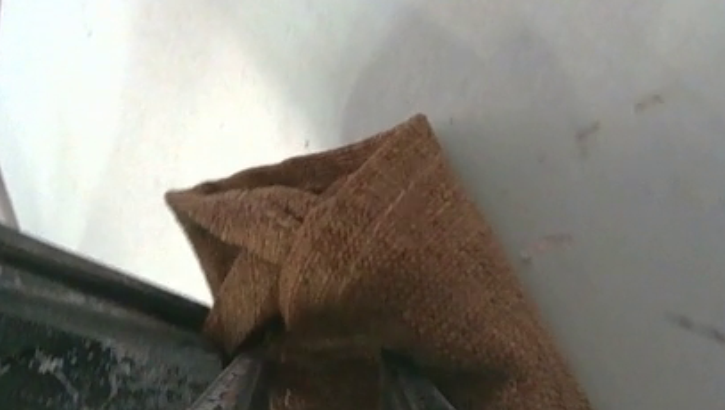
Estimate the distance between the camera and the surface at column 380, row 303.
Around 12.5 centimeters
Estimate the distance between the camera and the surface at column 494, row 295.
Around 12.8 centimeters
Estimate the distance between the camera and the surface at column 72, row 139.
Around 33.2 centimeters
